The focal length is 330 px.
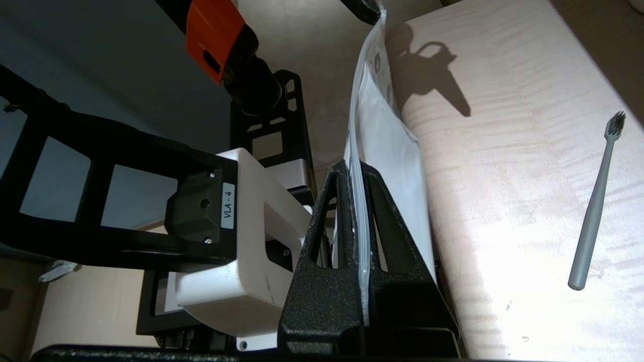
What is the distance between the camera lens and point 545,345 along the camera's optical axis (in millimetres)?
265

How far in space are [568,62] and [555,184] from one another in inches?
6.05

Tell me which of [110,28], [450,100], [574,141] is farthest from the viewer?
[110,28]

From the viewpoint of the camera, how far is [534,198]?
31.7cm

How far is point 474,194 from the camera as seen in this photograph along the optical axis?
340 millimetres

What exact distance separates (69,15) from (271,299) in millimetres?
836

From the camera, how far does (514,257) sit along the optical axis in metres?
0.301

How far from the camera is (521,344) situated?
0.271 metres

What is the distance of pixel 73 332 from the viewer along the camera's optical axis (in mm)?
1405

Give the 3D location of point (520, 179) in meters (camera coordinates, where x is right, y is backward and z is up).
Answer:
(0.203, -0.329, -0.002)

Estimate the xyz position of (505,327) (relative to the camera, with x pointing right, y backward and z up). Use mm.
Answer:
(161, -280, -131)

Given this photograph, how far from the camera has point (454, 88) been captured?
403 mm

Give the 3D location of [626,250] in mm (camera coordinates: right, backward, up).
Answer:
(260, -274, -62)

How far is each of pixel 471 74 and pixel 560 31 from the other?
11.0cm

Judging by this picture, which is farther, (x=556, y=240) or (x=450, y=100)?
(x=450, y=100)

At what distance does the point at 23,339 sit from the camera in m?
1.458

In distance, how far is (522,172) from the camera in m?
0.331

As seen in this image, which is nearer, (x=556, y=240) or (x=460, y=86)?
(x=556, y=240)

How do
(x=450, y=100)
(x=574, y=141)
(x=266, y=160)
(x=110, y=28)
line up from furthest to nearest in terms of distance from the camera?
1. (x=110, y=28)
2. (x=266, y=160)
3. (x=450, y=100)
4. (x=574, y=141)

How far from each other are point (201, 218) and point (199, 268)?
38 millimetres

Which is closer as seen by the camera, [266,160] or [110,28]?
[266,160]

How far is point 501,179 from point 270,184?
245 millimetres

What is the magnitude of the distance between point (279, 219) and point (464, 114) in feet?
0.821
